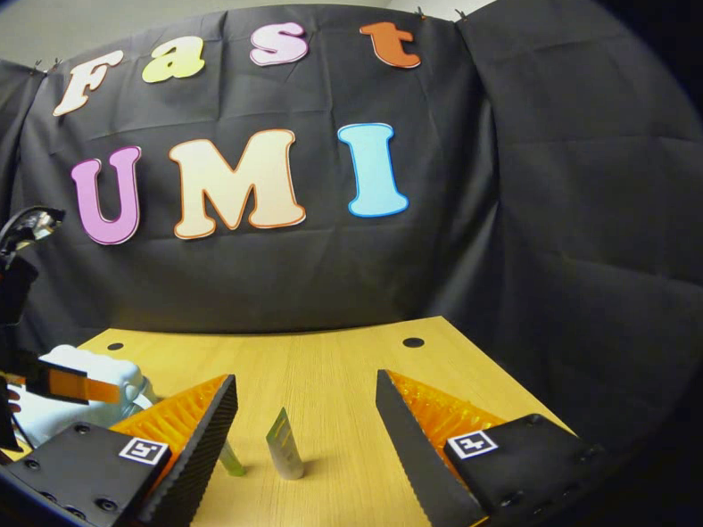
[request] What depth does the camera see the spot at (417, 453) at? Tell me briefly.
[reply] The z-distance from the camera to the spot at (417, 453) is 8.6 centimeters.
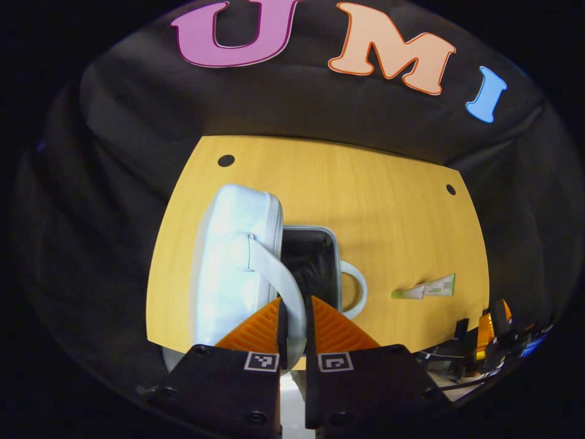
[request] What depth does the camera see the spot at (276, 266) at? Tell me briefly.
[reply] The z-distance from the camera to the spot at (276, 266) is 12.0 centimeters.
